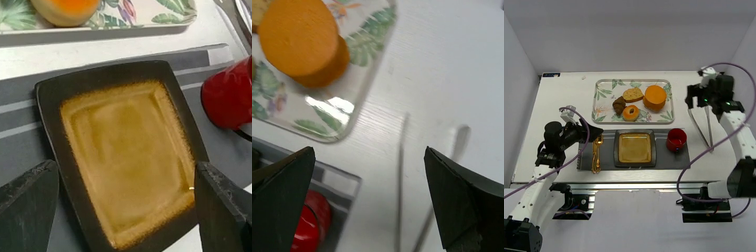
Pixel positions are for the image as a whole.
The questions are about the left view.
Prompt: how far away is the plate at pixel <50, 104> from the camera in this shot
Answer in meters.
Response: 0.320 m

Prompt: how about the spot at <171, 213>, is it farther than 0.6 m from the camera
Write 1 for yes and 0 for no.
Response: 0

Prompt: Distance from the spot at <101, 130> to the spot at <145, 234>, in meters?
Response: 0.116 m

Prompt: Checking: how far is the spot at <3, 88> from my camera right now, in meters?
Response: 0.315 m

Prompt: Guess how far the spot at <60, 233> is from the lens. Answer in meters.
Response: 0.310 m

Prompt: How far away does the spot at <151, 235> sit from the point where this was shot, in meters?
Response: 0.353 m

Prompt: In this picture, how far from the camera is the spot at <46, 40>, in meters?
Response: 0.366 m

